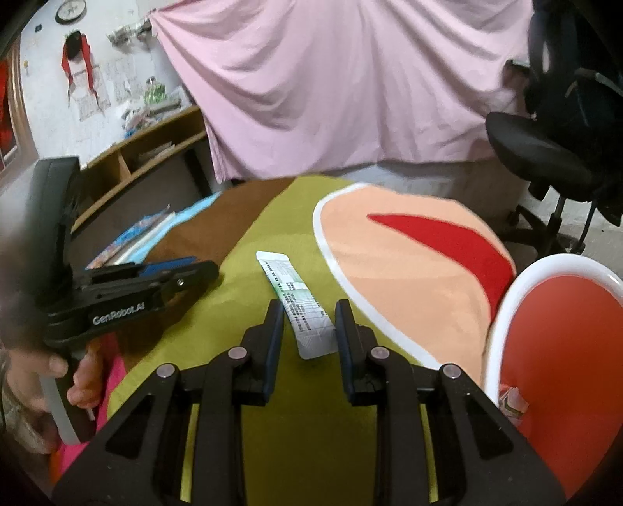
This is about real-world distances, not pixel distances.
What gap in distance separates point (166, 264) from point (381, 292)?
6.73 inches

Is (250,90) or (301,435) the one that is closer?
(301,435)

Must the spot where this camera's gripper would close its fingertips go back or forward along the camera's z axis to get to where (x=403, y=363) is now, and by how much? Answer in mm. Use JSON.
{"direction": "back", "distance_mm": 58}

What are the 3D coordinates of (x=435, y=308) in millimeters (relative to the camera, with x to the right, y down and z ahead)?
(77, 36, 126)

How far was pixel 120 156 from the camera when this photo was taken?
597 millimetres

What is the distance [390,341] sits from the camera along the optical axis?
11.7 cm

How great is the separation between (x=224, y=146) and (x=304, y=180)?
0.875 m

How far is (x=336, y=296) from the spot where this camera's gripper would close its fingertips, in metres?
0.030

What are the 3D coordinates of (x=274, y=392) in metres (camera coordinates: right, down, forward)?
(-0.017, 0.076, 0.109)

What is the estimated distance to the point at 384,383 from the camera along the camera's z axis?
64 mm

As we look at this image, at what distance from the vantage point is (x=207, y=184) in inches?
53.07

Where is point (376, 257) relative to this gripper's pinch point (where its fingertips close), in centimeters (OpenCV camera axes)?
(4.8, -3.0, 3.6)

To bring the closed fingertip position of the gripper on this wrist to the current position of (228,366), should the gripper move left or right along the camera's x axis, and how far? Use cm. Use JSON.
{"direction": "left", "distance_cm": 2.8}

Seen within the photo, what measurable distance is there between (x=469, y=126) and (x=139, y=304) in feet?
3.255

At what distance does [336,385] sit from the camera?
4.15 inches

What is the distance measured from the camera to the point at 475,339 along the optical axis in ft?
0.368

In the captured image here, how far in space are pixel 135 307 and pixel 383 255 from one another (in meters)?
0.161

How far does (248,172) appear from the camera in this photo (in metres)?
1.064

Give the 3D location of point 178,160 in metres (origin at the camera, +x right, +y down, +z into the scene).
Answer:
(-0.757, -0.515, 1.193)

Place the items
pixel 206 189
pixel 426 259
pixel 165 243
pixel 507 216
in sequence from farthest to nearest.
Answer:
pixel 206 189
pixel 507 216
pixel 165 243
pixel 426 259

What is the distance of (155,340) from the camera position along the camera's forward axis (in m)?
0.150

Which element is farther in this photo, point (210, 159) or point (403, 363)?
point (210, 159)

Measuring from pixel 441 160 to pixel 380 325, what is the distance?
0.897 meters

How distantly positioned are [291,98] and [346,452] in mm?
1014

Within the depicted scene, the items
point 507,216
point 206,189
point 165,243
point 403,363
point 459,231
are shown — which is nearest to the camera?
point 403,363

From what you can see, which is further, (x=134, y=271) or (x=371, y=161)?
(x=371, y=161)

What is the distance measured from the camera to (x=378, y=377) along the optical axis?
7.1 centimetres
